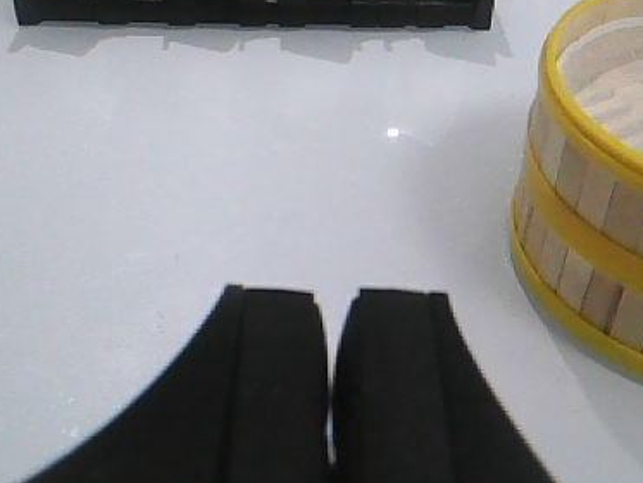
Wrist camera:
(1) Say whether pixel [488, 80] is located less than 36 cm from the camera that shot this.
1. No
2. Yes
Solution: 1. No
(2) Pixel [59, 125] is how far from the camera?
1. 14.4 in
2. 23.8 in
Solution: 2. 23.8 in
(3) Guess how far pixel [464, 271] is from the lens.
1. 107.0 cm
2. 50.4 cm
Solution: 2. 50.4 cm
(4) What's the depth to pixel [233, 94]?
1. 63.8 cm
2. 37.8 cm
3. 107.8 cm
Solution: 1. 63.8 cm
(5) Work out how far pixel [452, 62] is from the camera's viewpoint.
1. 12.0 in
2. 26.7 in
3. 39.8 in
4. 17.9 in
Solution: 2. 26.7 in
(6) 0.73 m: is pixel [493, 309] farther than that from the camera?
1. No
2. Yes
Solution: 1. No
